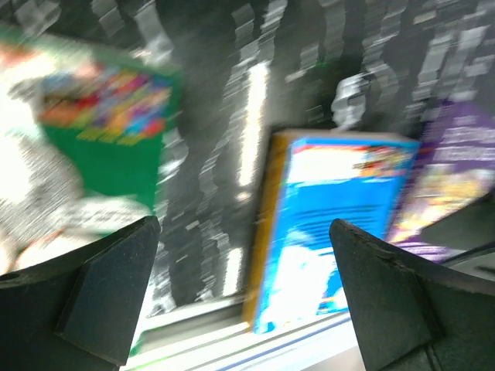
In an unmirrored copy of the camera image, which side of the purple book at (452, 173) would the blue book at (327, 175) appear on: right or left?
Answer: left
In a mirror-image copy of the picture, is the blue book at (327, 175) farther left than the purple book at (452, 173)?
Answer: no
